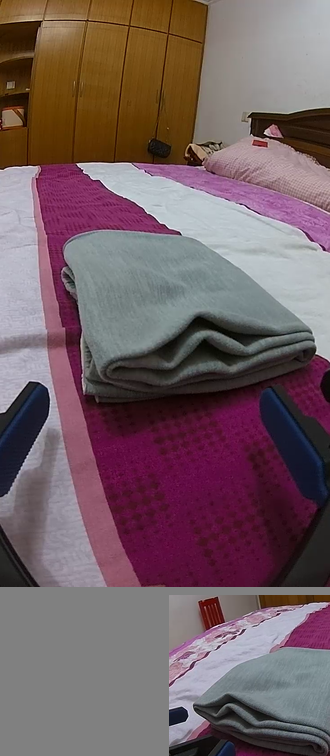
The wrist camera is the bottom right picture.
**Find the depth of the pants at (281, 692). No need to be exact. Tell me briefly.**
About 0.20 m.

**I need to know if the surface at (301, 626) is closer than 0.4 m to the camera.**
No.

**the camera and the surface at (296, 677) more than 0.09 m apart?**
Yes.

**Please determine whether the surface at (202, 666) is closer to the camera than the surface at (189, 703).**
No.

